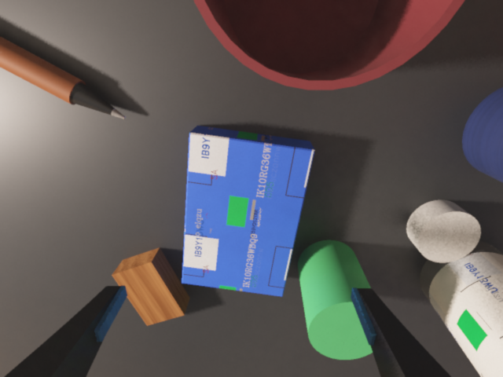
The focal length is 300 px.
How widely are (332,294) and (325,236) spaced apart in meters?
0.057

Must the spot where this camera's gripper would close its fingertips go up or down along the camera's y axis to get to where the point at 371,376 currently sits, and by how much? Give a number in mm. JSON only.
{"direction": "down", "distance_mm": 129}

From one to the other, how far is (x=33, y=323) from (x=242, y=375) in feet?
0.648

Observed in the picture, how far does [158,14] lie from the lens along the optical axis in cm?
17.3

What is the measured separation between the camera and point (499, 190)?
204mm

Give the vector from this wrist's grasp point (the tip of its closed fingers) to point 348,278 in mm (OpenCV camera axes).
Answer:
(66, 9, 49)

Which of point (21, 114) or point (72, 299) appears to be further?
point (72, 299)

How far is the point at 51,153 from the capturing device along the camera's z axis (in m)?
0.209

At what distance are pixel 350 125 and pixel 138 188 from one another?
152 millimetres

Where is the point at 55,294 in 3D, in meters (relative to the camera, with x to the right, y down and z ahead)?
(-0.169, 0.092, 0.258)

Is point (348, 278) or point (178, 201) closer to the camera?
point (348, 278)

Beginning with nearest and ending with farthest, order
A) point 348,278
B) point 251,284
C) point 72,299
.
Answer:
point 348,278 < point 251,284 < point 72,299

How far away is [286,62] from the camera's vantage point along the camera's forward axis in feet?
0.576

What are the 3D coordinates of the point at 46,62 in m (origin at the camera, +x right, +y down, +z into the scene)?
(-0.122, -0.075, 0.177)

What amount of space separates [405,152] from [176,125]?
0.152 meters

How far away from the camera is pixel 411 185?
0.206m

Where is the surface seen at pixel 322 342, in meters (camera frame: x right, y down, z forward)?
(0.043, 0.092, 0.179)

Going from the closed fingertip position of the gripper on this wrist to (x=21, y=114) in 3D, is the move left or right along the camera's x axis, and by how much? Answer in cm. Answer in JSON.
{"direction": "left", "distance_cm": 14.7}

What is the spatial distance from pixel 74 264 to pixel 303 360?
0.217 m

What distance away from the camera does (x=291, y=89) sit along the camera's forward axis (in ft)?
0.607

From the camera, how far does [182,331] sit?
26.8 centimetres

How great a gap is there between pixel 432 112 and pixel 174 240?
0.198 m

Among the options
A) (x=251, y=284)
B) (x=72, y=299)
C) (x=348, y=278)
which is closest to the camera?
(x=348, y=278)

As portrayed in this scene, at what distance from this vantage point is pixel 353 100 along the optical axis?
186 mm

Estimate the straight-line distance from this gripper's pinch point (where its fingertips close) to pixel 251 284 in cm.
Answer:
8.2

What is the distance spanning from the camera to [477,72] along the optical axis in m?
0.177

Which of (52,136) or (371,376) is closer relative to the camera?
(52,136)
